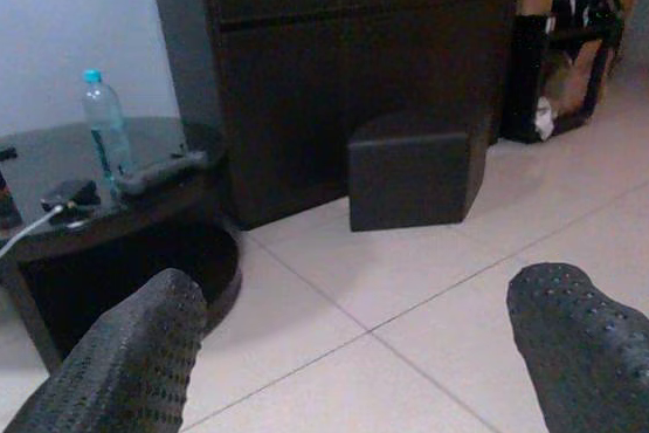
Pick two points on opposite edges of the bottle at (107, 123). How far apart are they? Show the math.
Physical size ≈ 6.4 cm
Edge pixels: (90, 128), (122, 120)
Size in pixels = √((122 - 90)² + (128 - 120)²) = 33 px
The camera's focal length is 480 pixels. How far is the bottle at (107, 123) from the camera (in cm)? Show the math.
Distance from the camera = focal length · physical size / size in pixels = 480 · 6.4 / 33 = 93.1 cm
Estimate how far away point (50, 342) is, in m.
0.918
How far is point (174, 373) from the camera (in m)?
0.082
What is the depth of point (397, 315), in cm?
120.4
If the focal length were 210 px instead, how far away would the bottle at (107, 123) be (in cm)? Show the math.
Distance from the camera = focal length · physical size / size in pixels = 210 · 6.4 / 33 = 40.7 cm
